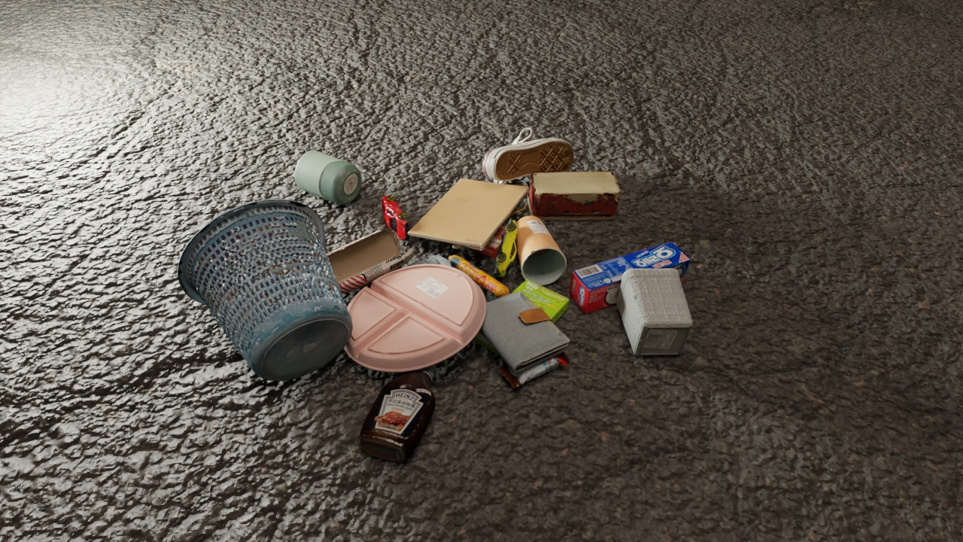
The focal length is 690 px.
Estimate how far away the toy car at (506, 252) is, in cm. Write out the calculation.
Edges: (516, 220), (497, 277)
Actual size parallel to the image plane: about 10.4 cm
Size in the image = sqrt((516 - 497)^2 + (277 - 220)^2) = 60 px
Distance from the camera = focal length * actual size / size in the image = 690 * 10.4 / 60 = 119.6 cm
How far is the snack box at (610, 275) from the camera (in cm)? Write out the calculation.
Edges: (569, 296), (689, 258)
Actual size parallel to the image plane: about 21.3 cm
Size in the image = sqrt((689 - 569)^2 + (296 - 258)^2) = 126 px
Distance from the camera = focal length * actual size / size in the image = 690 * 21.3 / 126 = 116.6 cm
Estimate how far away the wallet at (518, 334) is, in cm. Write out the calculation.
Edges: (497, 298), (543, 360)
Actual size parallel to the image plane: about 11.7 cm
Size in the image = sqrt((543 - 497)^2 + (360 - 298)^2) = 77 px
Distance from the camera = focal length * actual size / size in the image = 690 * 11.7 / 77 = 104.8 cm
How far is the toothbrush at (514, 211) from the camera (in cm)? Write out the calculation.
Edges: (453, 244), (527, 198)
Actual size parallel to the image plane: about 15.8 cm
Size in the image = sqrt((527 - 453)^2 + (244 - 198)^2) = 87 px
Distance from the camera = focal length * actual size / size in the image = 690 * 15.8 / 87 = 125.3 cm
